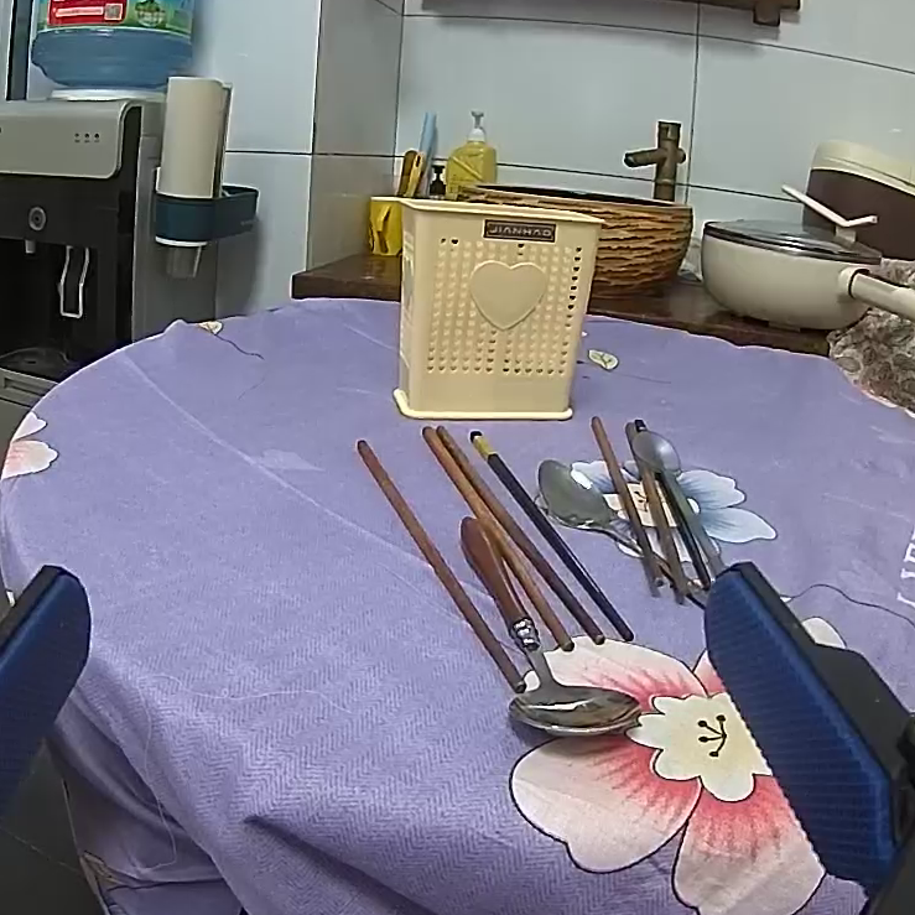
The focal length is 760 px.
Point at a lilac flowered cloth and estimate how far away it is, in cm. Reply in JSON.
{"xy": [286, 736], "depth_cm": 23.8}
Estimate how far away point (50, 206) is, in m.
1.006
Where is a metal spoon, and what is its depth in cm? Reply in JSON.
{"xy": [555, 707], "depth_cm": 24.7}
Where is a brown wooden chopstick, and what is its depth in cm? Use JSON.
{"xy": [369, 456], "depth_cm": 48.1}
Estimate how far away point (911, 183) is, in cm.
105.7
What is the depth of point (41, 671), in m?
0.089
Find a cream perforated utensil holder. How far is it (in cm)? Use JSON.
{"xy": [493, 282], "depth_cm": 54.2}
